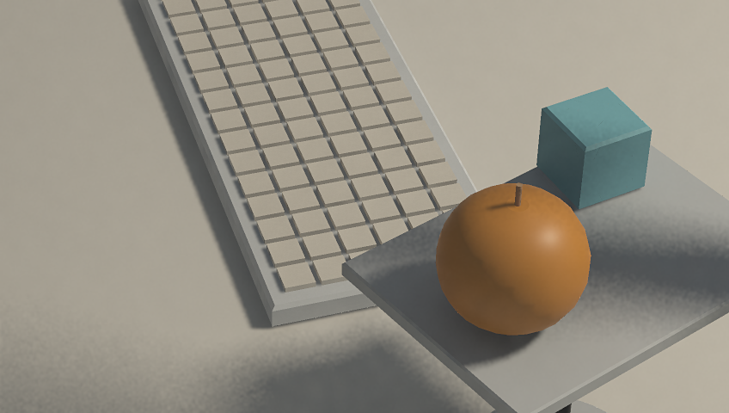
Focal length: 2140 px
> What is the depth value of the keyboard @ (x=307, y=138)?
1.16 m.
> What is the depth value of the block @ (x=593, y=147)?
0.92 m.
> What is the depth value of pixel (x=461, y=16)?
1.28 m.
> What is the depth value of pixel (x=90, y=231)?
1.12 m.
> What is the depth value of pixel (x=134, y=6)?
1.28 m.
